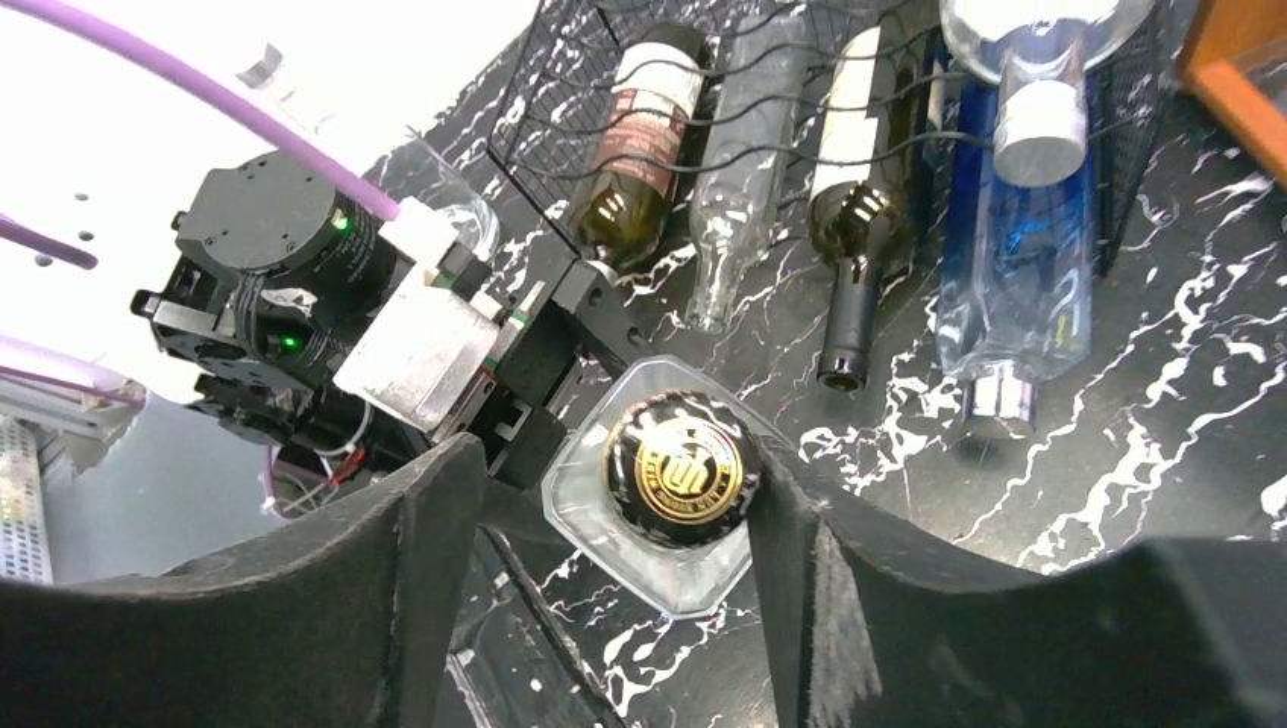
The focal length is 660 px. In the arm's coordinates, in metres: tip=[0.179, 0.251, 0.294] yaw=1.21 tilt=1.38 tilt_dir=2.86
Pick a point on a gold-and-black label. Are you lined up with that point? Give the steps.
Gold-and-black label: at (689, 473)
Where the gripper would land if lowered vertically: (819, 611)
Offset right in the image ≈ 0.023 m (measured parallel to the ground, though from here the point appears left of the landing spot)
Offset up in the image ≈ -0.014 m (measured parallel to the ground, though from here the point appears above the landing spot)
Image right, in the arm's axes = (cos(yaw), sin(yaw)) = (cos(1.21), sin(1.21)) = (0.353, 0.936)
Image up, in the arm's axes = (-sin(yaw), cos(yaw)) = (-0.936, 0.353)
Move = offset right * image right + offset up * image up = 0.023 * (0.353, 0.936) + (-0.014) * (-0.936, 0.353) = (0.021, 0.017) m
Goal = tip + move = (0.179, 0.251) + (0.021, 0.017) = (0.200, 0.268) m
Length of the move = sqrt(0.021^2 + 0.017^2) = 0.027 m
Lined up (within 0.02 m)? 0.027 >= 0.02, so no
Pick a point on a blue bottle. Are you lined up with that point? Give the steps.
Blue bottle: at (1011, 332)
Where the gripper would land if lowered vertically: (819, 611)
Offset right in the image ≈ 0.124 m
Offset up in the image ≈ 0.112 m
Image right, in the arm's axes = (cos(yaw), sin(yaw)) = (cos(1.21), sin(1.21)) = (0.353, 0.936)
Image up, in the arm's axes = (-sin(yaw), cos(yaw)) = (-0.936, 0.353)
Move = offset right * image right + offset up * image up = 0.124 * (0.353, 0.936) + 0.112 * (-0.936, 0.353) = (-0.061, 0.156) m
Goal = tip + move = (0.179, 0.251) + (-0.061, 0.156) = (0.118, 0.407) m
Length of the move = sqrt((-0.061)^2 + 0.156^2) = 0.168 m
Lined up (within 0.02 m)? 0.168 >= 0.02, so no
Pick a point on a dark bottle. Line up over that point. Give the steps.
Dark bottle: at (618, 205)
Where the gripper would land if lowered vertically: (819, 611)
Offset right in the image ≈ -0.092 m
Offset up in the image ≈ 0.275 m
Image right, in the arm's axes = (cos(yaw), sin(yaw)) = (cos(1.21), sin(1.21)) = (0.353, 0.936)
Image up, in the arm's axes = (-sin(yaw), cos(yaw)) = (-0.936, 0.353)
Move = offset right * image right + offset up * image up = -0.092 * (0.353, 0.936) + 0.275 * (-0.936, 0.353) = (-0.290, 0.011) m
Goal = tip + move = (0.179, 0.251) + (-0.290, 0.011) = (-0.111, 0.262) m
Length of the move = sqrt((-0.290)^2 + 0.011^2) = 0.290 m
Lined up to begin with (within 0.02 m)? 0.290 >= 0.02, so no
